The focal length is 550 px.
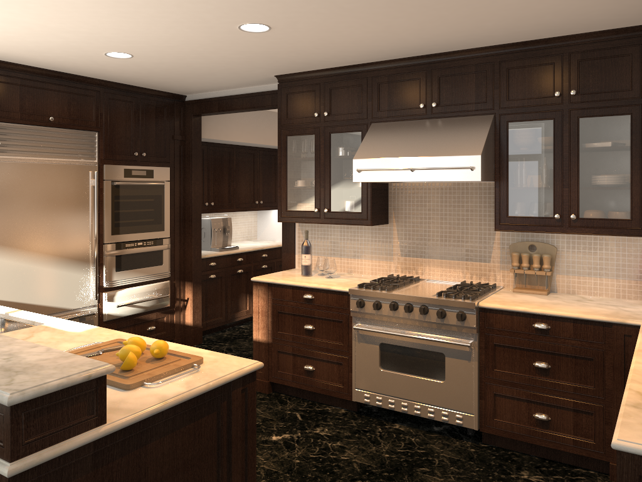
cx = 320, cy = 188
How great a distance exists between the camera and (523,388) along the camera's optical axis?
335 centimetres

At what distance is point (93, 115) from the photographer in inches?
191

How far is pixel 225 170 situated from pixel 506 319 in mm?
4114

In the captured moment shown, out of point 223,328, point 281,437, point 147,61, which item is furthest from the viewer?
point 223,328

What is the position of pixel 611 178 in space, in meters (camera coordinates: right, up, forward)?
(1.77, 0.06, 3.37)

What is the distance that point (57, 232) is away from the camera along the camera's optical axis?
15.0ft

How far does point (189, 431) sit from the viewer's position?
79.0 inches

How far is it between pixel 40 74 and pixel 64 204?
1.07m

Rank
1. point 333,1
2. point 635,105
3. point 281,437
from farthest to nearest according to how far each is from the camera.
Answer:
point 281,437
point 635,105
point 333,1

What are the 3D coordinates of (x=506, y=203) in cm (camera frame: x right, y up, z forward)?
(124, -10, 371)

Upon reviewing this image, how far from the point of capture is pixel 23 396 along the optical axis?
1455 mm

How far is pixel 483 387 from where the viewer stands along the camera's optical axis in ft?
11.4

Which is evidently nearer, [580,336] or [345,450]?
[580,336]

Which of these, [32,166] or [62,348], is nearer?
[62,348]

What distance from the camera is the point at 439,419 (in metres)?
3.62

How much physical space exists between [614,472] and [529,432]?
0.47 m

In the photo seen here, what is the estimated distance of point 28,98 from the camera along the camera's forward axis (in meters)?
4.37

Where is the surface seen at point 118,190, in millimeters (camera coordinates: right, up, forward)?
(-1852, -17, 5054)

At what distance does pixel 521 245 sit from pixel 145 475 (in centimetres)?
290

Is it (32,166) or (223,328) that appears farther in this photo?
(223,328)

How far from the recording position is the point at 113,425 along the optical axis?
169cm

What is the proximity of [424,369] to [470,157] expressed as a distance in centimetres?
144

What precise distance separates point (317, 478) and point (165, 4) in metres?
2.72
